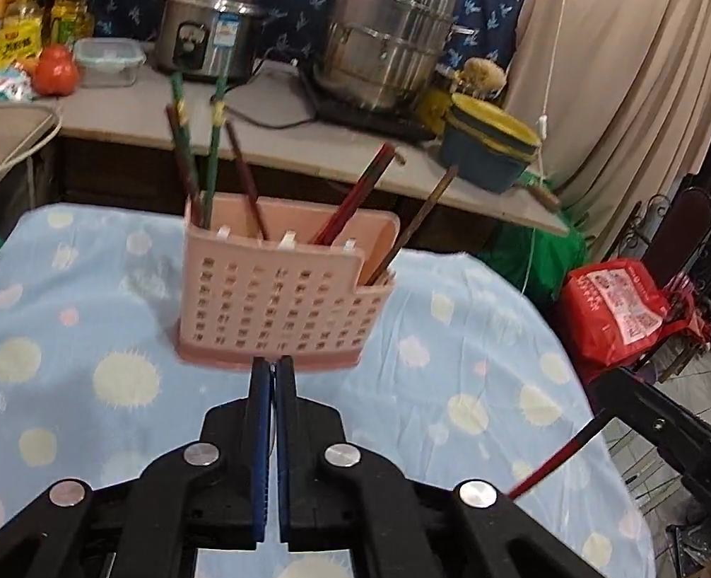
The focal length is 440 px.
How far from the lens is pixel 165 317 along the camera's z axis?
0.40m

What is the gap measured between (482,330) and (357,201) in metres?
0.27

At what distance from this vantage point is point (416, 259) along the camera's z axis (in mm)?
636

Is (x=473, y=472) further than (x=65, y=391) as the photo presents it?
Yes

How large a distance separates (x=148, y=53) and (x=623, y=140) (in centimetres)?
144.5

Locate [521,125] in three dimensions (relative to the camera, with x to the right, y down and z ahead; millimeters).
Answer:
(402, -366, 919)

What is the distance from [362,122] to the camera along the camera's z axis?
872mm

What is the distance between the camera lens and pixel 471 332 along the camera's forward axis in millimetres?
535

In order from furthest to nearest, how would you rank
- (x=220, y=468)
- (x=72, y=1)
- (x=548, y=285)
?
(x=548, y=285) → (x=72, y=1) → (x=220, y=468)

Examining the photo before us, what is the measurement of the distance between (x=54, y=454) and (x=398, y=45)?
0.86 meters

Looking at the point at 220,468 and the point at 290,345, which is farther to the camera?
the point at 290,345

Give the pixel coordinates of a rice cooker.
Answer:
[209,22]

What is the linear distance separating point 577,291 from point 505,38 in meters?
0.73

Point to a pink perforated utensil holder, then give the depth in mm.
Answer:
(280,291), 341 mm

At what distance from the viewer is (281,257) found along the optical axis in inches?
12.54

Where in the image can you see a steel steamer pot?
(386, 36)

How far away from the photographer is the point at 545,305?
1138mm

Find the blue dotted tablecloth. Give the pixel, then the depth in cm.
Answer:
(61, 363), 31.5 cm

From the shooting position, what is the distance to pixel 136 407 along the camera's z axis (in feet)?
1.05

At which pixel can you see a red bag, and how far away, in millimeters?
(619, 305), 1053 millimeters

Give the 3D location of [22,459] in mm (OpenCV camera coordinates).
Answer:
(-243, 139, 241)

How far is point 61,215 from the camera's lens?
1.417 ft
